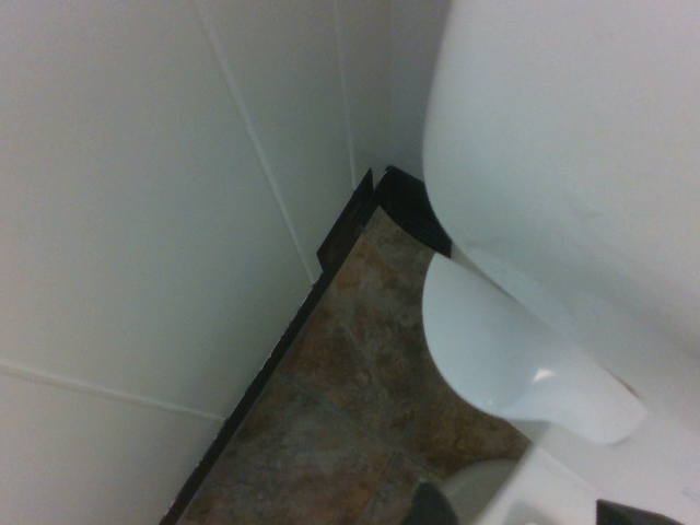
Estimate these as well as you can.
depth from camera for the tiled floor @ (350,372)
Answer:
90.2 cm.
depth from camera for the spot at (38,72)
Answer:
25.2 cm.
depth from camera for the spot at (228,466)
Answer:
87.0 cm.
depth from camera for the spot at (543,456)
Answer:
47.5 cm.
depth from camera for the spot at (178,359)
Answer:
53.5 cm.
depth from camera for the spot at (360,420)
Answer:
88.6 cm.
